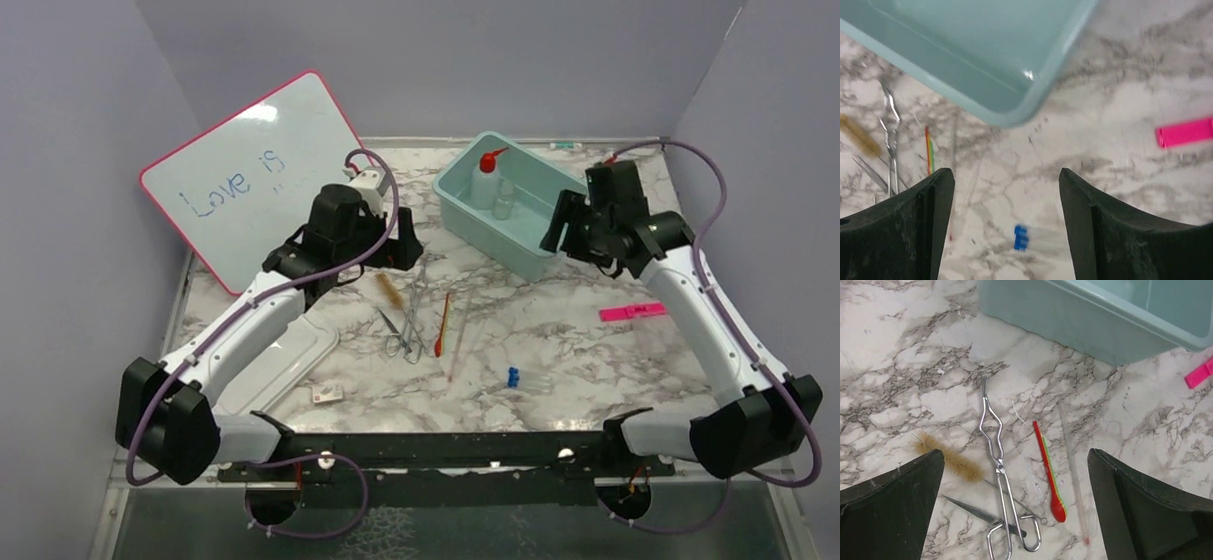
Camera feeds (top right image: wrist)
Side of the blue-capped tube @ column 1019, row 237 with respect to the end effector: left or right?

right

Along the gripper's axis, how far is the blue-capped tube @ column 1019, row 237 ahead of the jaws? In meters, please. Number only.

0.051

